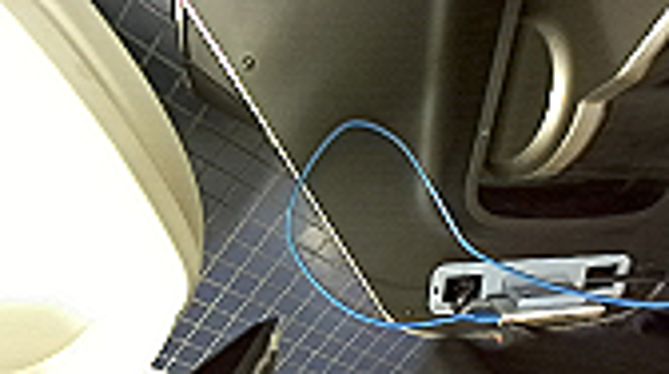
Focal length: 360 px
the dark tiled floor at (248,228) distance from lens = 669 mm
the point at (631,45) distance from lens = 187 mm
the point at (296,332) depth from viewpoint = 779 mm
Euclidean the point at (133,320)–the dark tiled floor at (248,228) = 459 mm
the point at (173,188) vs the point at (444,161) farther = the point at (444,161)
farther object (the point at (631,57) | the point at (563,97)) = the point at (563,97)
